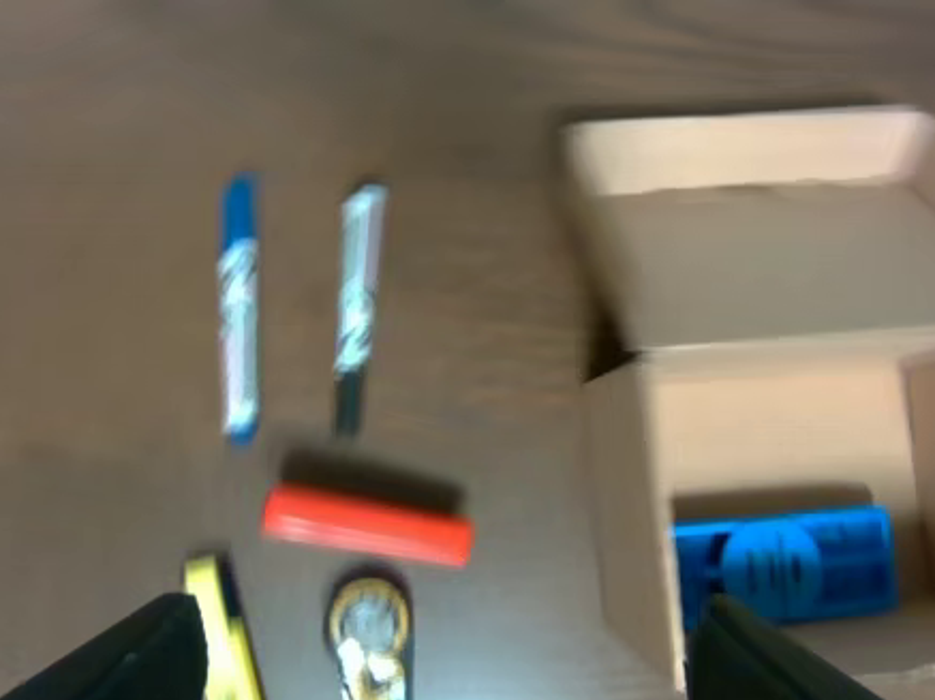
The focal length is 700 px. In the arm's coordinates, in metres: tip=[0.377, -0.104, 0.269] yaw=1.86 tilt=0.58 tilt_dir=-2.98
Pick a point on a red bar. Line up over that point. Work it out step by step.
Red bar: pixel (366, 525)
Where the gripper would land: (395, 513)
Error right in the picture ≈ -0.013 m
Error up in the picture ≈ -0.005 m
Picture right, in the arm's axes = (cos(yaw), sin(yaw)) = (cos(1.86), sin(1.86)) = (-0.285, 0.958)
Picture up, in the arm's axes = (-sin(yaw), cos(yaw)) = (-0.958, -0.285)
Move = error right · picture right + error up · picture up = -0.013 · (-0.285, 0.958) + (-0.005) · (-0.958, -0.285) = (0.008, -0.011) m
Goal = tip + move = (0.377, -0.104) + (0.008, -0.011) = (0.385, -0.115) m
Distance to move = √(0.008² + (-0.011)²) = 0.014 m
Already lined up (within 0.02 m)? 0.014 < 0.02, so yes
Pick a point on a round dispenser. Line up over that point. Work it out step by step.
Round dispenser: pixel (369, 641)
Where the gripper would land: (395, 513)
Error right in the picture ≈ -0.011 m
Error up in the picture ≈ -0.066 m
Picture right, in the arm's axes = (cos(yaw), sin(yaw)) = (cos(1.86), sin(1.86)) = (-0.285, 0.958)
Picture up, in the arm's axes = (-sin(yaw), cos(yaw)) = (-0.958, -0.285)
Move = error right · picture right + error up · picture up = -0.011 · (-0.285, 0.958) + (-0.066) · (-0.958, -0.285) = (0.066, 0.008) m
Goal = tip + move = (0.377, -0.104) + (0.066, 0.008) = (0.443, -0.096) m
Distance to move = √(0.066² + 0.008²) = 0.066 m
Already lined up (within 0.02 m)? 0.066 ≥ 0.02, so no
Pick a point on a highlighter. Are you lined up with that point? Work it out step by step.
Highlighter: pixel (232, 664)
Where the gripper would land: (395, 513)
Error right in the picture ≈ -0.079 m
Error up in the picture ≈ -0.078 m
Picture right, in the arm's axes = (cos(yaw), sin(yaw)) = (cos(1.86), sin(1.86)) = (-0.285, 0.958)
Picture up, in the arm's axes = (-sin(yaw), cos(yaw)) = (-0.958, -0.285)
Move = error right · picture right + error up · picture up = -0.079 · (-0.285, 0.958) + (-0.078) · (-0.958, -0.285) = (0.097, -0.053) m
Goal = tip + move = (0.377, -0.104) + (0.097, -0.053) = (0.474, -0.157) m
Distance to move = √(0.097² + (-0.053)²) = 0.111 m
Lined up (within 0.02 m)? 0.111 ≥ 0.02, so no
